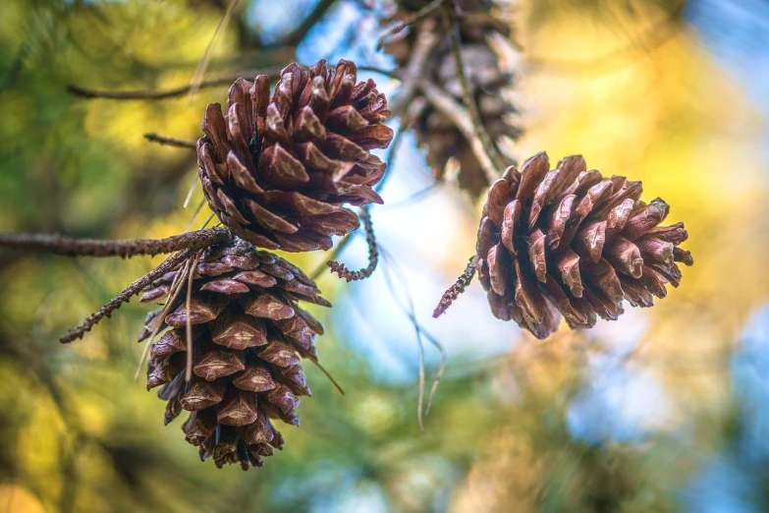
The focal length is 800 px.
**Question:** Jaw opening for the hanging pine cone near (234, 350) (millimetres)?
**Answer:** roughly 57 millimetres

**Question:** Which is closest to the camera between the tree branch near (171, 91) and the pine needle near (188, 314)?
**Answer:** the pine needle

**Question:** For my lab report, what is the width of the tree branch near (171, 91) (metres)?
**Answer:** roughly 0.003 metres

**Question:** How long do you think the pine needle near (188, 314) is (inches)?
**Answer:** roughly 1.5 inches

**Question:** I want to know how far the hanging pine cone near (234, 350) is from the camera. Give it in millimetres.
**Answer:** roughly 256 millimetres

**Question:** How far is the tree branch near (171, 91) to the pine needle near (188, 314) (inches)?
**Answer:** roughly 5.0 inches

